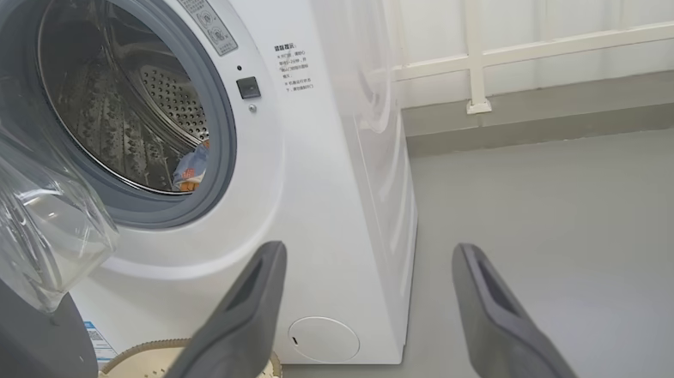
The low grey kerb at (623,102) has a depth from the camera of 116.1 centimeters.
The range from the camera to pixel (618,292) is 67.6 centimeters.
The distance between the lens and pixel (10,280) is 31.2 centimeters.
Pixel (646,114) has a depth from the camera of 111.5 centimeters.
